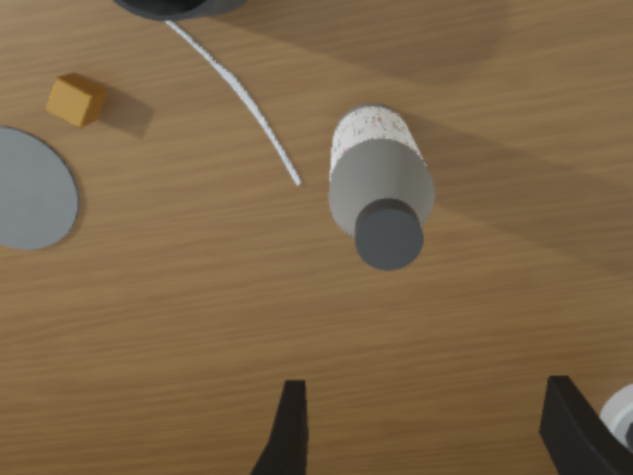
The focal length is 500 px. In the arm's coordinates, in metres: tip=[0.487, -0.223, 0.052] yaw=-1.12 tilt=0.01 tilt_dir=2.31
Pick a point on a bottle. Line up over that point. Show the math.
Bottle: pixel (379, 186)
Spot straight below the gripper: (393, 246)
Offset right in the picture ≈ -0.004 m
Offset up in the picture ≈ 0.019 m
Picture right, in the arm's axes = (cos(yaw), sin(yaw)) = (cos(-1.12), sin(-1.12)) = (0.436, -0.900)
Picture up, in the arm's axes = (-sin(yaw), cos(yaw)) = (0.900, 0.436)
Move = offset right × picture right + offset up × picture up = -0.004 × (0.436, -0.900) + 0.019 × (0.900, 0.436) = (0.015, 0.012) m
Goal = tip + move = (0.487, -0.223) + (0.015, 0.012) = (0.502, -0.211) m
Length of the move = √(0.015² + 0.012²) = 0.019 m
Already lined up (within 0.02 m)? 0.019 < 0.02, so yes
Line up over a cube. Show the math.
Cube: pixel (76, 100)
Spot straight below the gripper: (393, 246)
Offset right in the picture ≈ -0.204 m
Offset up in the picture ≈ 0.041 m
Picture right, in the arm's axes = (cos(yaw), sin(yaw)) = (cos(-1.12), sin(-1.12)) = (0.436, -0.900)
Picture up, in the arm's axes = (-sin(yaw), cos(yaw)) = (0.900, 0.436)
Move = offset right × picture right + offset up × picture up = -0.204 × (0.436, -0.900) + 0.041 × (0.900, 0.436) = (-0.052, 0.201) m
Goal = tip + move = (0.487, -0.223) + (-0.052, 0.201) = (0.435, -0.022) m
Length of the move = √((-0.052)² + 0.201²) = 0.208 m
Already lined up (within 0.02 m)? 0.208 ≥ 0.02, so no
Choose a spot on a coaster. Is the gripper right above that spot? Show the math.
Coaster: pixel (12, 187)
Spot straight below the gripper: (393, 246)
Offset right in the picture ≈ -0.280 m
Offset up in the picture ≈ -0.029 m, ignoring height (the point only appears above the landing spot because of the viewpoint)
Picture right, in the arm's axes = (cos(yaw), sin(yaw)) = (cos(-1.12), sin(-1.12)) = (0.436, -0.900)
Picture up, in the arm's axes = (-sin(yaw), cos(yaw)) = (0.900, 0.436)
Move = offset right × picture right + offset up × picture up = -0.280 × (0.436, -0.900) + (-0.029) × (0.900, 0.436) = (-0.148, 0.239) m
Goal = tip + move = (0.487, -0.223) + (-0.148, 0.239) = (0.339, 0.016) m
Length of the move = √((-0.148)² + 0.239²) = 0.281 m
Lined up (within 0.02 m)? 0.281 ≥ 0.02, so no
